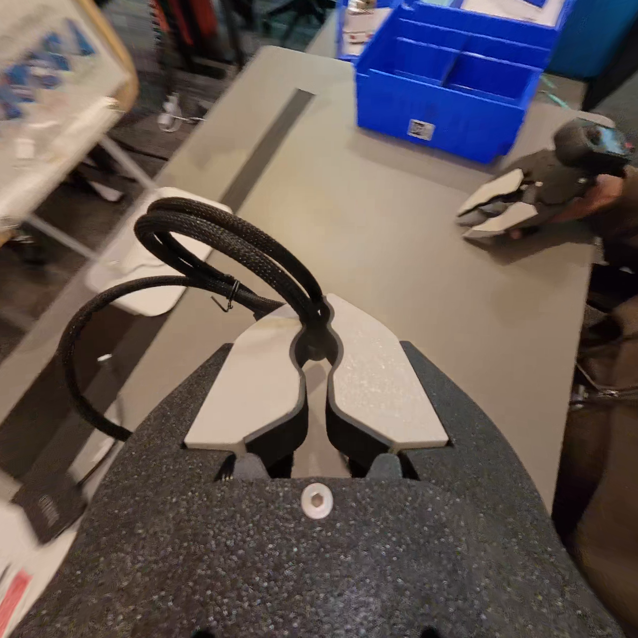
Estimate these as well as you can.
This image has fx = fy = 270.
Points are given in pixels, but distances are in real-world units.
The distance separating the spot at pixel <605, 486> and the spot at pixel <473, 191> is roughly 44 cm.
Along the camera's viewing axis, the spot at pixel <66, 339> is 13 cm out.
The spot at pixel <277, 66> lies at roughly 61 cm from the camera.
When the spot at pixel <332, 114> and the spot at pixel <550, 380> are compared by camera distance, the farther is the spot at pixel <332, 114>.
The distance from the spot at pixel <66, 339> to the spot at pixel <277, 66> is 76 cm.
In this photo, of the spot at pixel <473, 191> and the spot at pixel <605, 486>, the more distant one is the spot at pixel <473, 191>.
